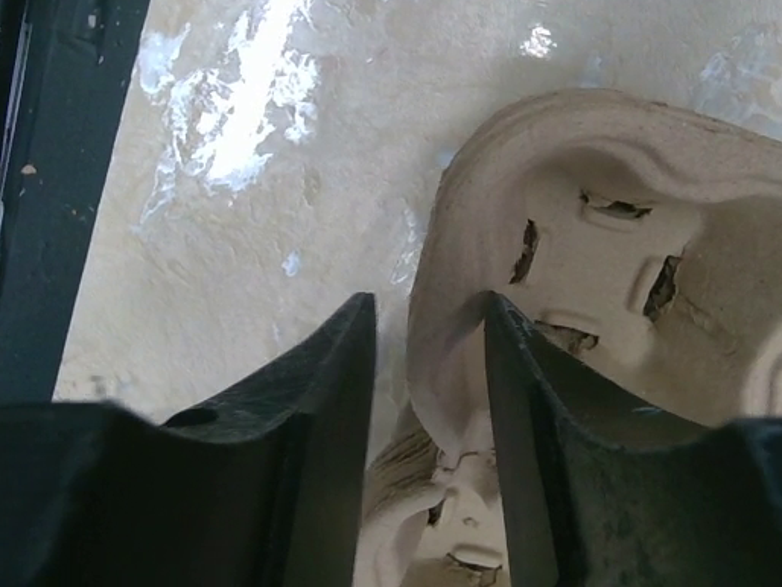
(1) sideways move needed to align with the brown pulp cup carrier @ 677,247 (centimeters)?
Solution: 7.4 centimeters to the right.
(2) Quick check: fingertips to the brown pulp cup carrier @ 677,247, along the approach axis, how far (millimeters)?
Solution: 29 millimeters.
